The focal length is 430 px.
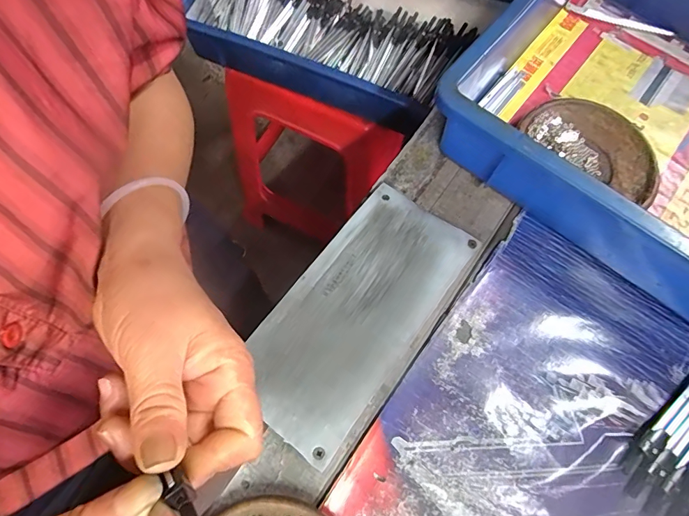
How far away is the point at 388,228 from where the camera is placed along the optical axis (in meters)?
0.34

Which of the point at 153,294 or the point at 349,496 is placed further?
the point at 349,496

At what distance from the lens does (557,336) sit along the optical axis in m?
0.32

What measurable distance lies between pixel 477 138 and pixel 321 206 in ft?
2.75

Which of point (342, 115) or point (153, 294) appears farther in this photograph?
point (342, 115)

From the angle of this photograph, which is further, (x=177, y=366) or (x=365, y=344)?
(x=365, y=344)

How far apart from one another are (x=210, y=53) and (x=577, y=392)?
586 millimetres

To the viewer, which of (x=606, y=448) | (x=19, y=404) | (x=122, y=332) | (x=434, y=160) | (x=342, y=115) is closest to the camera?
(x=122, y=332)

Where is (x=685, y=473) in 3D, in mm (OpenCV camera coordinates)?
(226, 143, 282)

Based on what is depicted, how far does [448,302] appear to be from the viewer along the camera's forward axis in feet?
1.06

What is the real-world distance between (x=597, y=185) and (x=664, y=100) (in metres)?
0.19

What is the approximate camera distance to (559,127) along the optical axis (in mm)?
362

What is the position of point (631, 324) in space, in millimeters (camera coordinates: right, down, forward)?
(220, 51, 327)

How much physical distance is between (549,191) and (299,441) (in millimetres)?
243

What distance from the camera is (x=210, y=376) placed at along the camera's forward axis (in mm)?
205

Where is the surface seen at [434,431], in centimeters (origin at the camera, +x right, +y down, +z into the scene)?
(6.2, 12.0, 29.4)

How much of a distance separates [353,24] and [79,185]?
0.45 meters

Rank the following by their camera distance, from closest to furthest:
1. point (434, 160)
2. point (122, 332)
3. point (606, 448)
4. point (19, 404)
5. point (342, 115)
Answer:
point (122, 332) < point (19, 404) < point (606, 448) < point (434, 160) < point (342, 115)

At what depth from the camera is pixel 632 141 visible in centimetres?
35.5

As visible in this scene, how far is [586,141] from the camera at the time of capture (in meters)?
0.36

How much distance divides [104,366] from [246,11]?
19.25 inches

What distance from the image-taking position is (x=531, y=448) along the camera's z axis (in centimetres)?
29.0

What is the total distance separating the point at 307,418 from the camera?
28.8 centimetres
